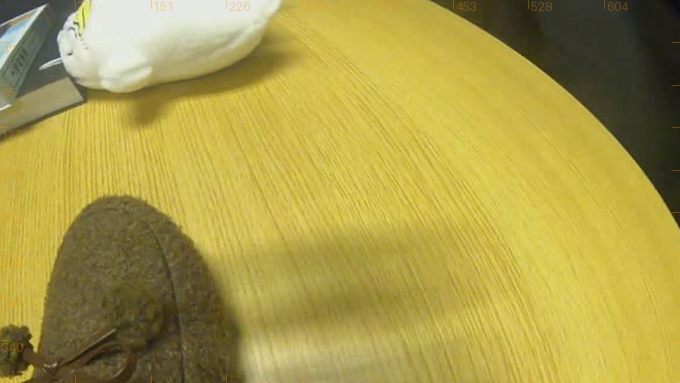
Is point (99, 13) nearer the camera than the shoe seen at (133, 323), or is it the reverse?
shoe seen at (133, 323)
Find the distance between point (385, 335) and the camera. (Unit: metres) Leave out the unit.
0.180
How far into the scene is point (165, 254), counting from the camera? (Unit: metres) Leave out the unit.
0.153
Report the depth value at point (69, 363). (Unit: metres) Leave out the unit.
0.103
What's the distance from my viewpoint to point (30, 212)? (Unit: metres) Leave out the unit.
0.212
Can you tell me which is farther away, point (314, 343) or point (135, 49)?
point (135, 49)
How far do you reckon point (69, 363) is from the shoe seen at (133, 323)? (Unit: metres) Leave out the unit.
0.031
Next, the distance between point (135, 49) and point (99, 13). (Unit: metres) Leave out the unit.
0.054
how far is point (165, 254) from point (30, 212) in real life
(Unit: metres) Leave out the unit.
0.151
